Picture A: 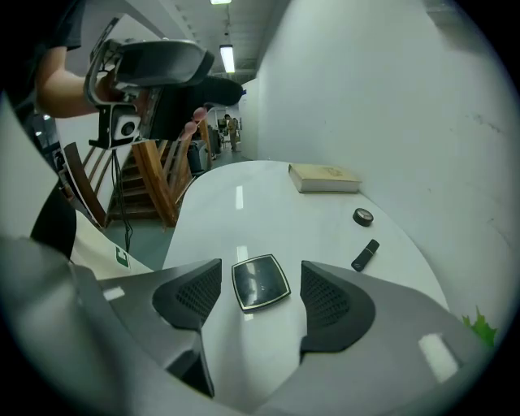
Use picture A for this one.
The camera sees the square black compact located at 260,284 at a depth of 14.1 cm.
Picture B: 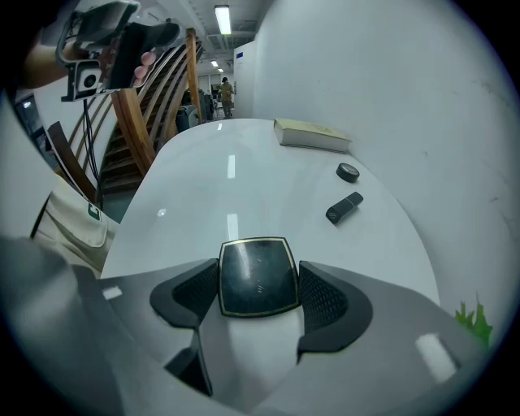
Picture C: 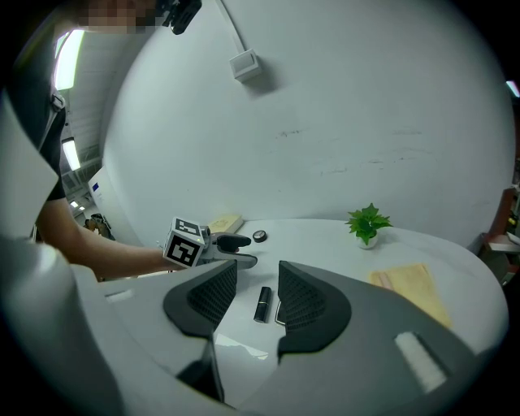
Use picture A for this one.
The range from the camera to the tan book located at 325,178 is 33.9 cm.
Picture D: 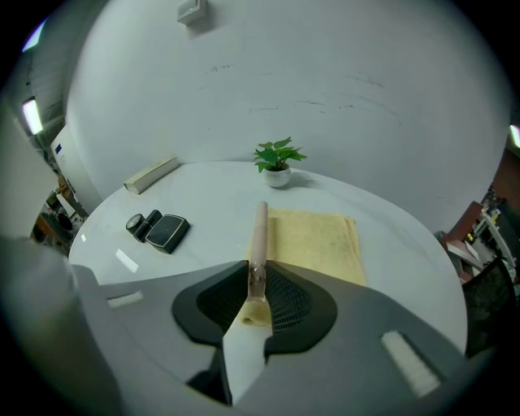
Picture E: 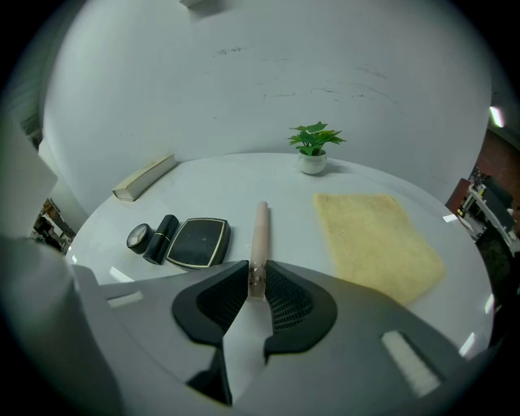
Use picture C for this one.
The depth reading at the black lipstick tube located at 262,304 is 20.5 cm.
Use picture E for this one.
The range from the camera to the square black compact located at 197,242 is 12.6 cm.
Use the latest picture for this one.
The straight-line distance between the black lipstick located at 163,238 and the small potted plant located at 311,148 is 25.8 cm.
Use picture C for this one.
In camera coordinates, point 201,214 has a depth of 68.0 cm.
